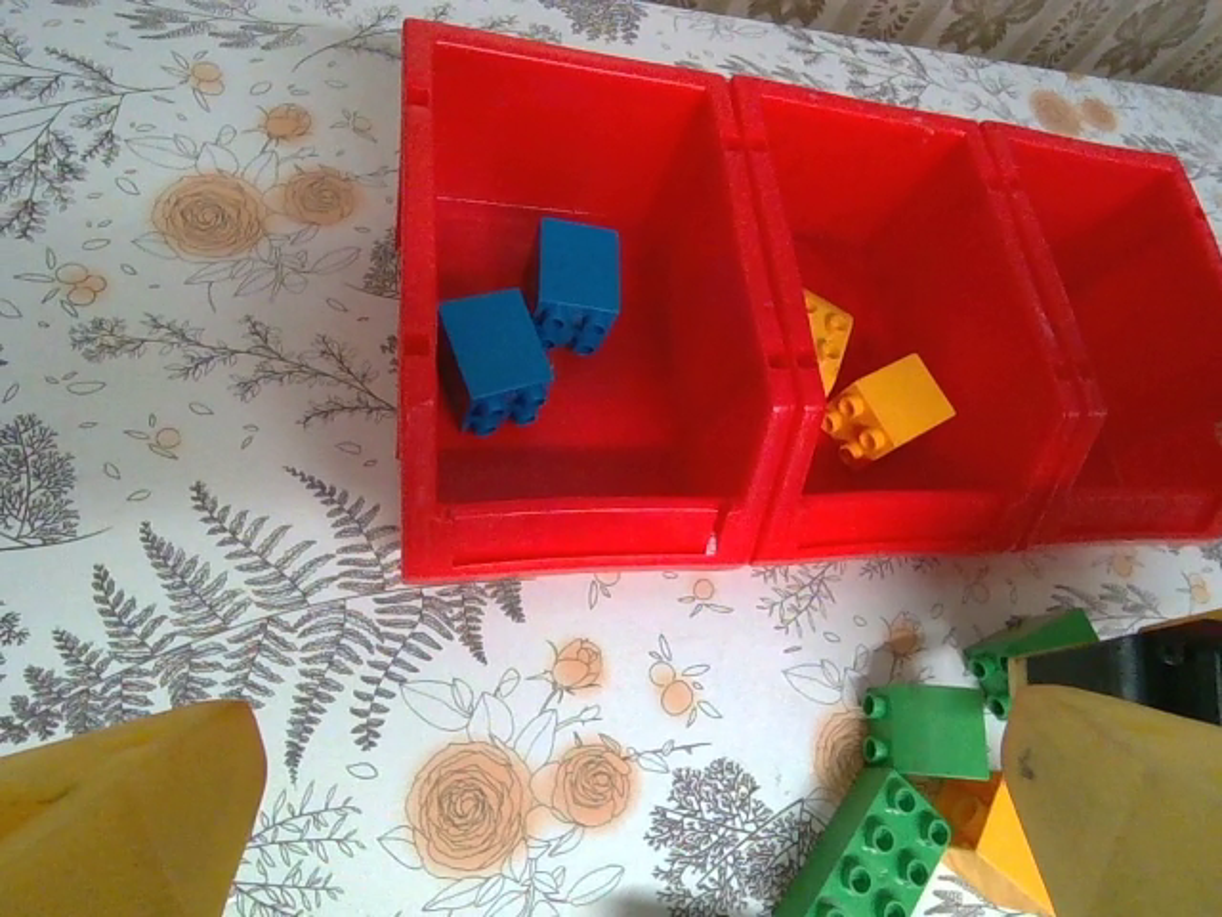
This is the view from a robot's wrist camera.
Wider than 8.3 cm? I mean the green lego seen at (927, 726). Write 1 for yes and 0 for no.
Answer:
0
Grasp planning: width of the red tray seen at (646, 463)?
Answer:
About 11.7 cm.
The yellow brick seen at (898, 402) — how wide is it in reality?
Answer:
Close to 3.2 cm.
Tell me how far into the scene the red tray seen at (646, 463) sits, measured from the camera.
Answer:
Somewhere near 29.9 cm.
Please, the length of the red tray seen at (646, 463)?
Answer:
18.1 cm, roughly.
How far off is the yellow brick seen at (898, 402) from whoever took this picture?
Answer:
Depth: 30.8 cm.
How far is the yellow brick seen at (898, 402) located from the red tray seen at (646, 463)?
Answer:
Straight line: 10.8 cm.
